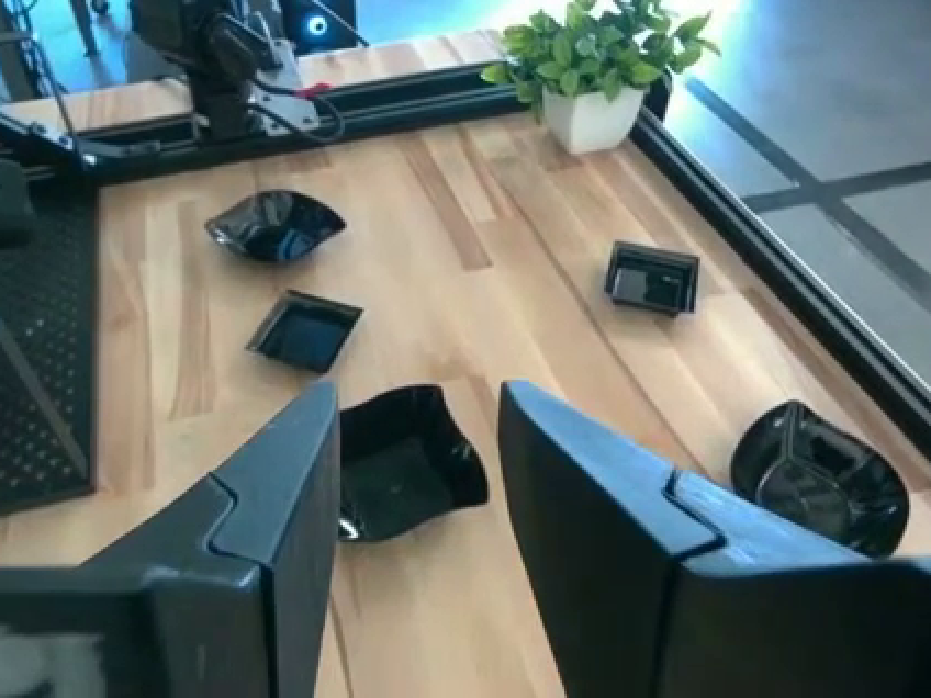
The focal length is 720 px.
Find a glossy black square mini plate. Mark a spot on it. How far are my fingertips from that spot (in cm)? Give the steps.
Where the fingertips would meet: pixel (437, 420), depth ≈ 10.9 cm
Glossy black square mini plate: pixel (299, 336), depth ≈ 49.9 cm
Forward = object depth - fingertip depth = 49.9 - 10.9 = 39.0 cm
Right of the fingertips ≈ -5.8 cm
Down from the fingertips ≈ 0.8 cm
Straight-line distance = √(forward² + right² + down²) = √(39.0² + (-5.8)² + 0.8²) = 39.4 cm
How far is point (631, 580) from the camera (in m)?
0.066
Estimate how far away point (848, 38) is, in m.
2.521
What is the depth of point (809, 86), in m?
2.295
